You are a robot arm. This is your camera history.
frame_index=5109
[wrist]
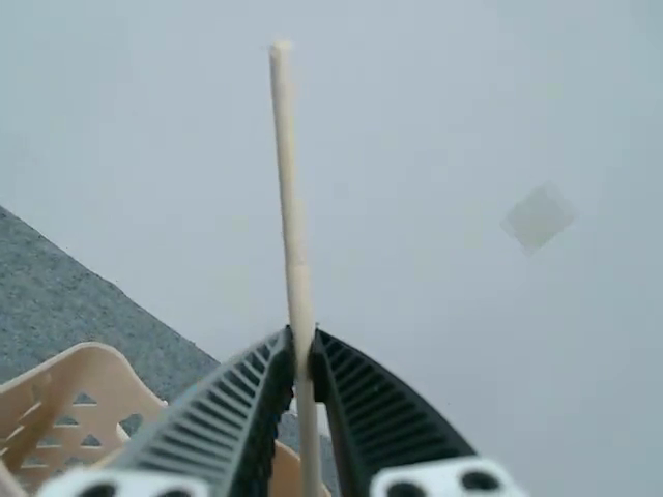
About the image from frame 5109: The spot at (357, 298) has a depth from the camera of 25 in.
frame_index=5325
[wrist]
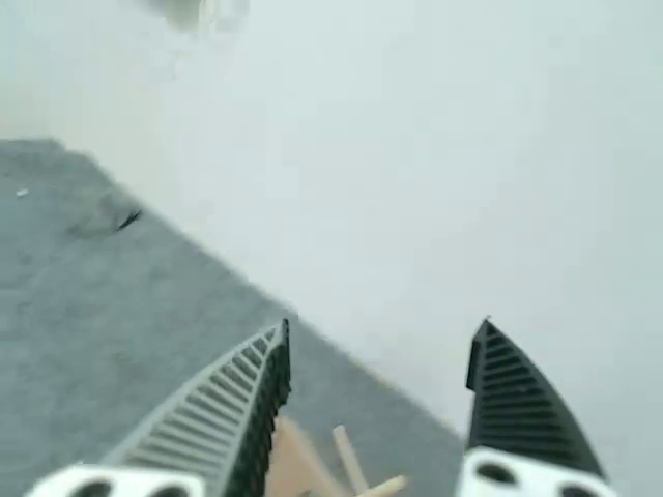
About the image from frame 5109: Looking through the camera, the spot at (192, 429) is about 3 in away.
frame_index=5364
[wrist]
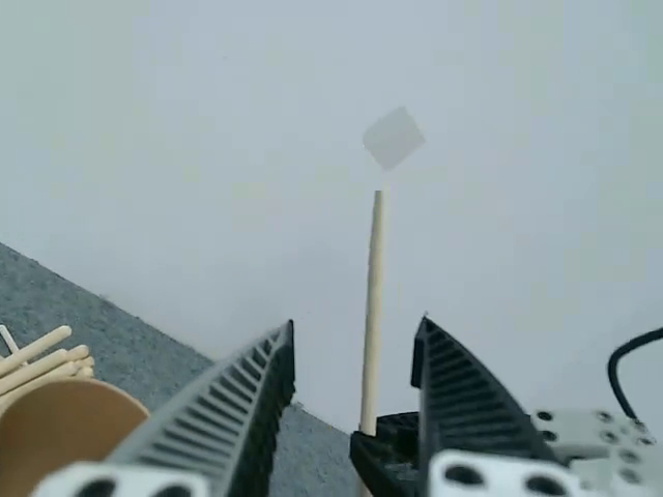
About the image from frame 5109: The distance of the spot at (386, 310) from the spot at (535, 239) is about 8 in.
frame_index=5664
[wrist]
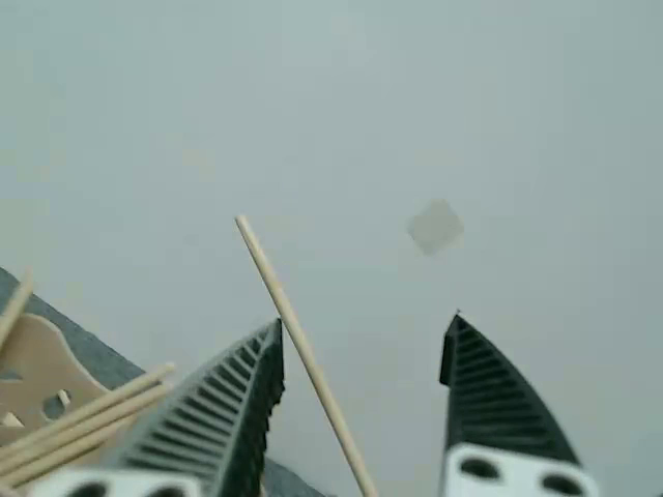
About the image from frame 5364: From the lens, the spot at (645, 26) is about 16 in away.
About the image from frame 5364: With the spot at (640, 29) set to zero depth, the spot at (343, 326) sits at 4 in.
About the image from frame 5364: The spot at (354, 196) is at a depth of 18 in.
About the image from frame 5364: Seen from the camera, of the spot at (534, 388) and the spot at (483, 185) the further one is the spot at (534, 388).
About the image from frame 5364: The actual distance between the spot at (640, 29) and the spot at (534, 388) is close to 15 in.
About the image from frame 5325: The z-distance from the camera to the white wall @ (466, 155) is 20 in.
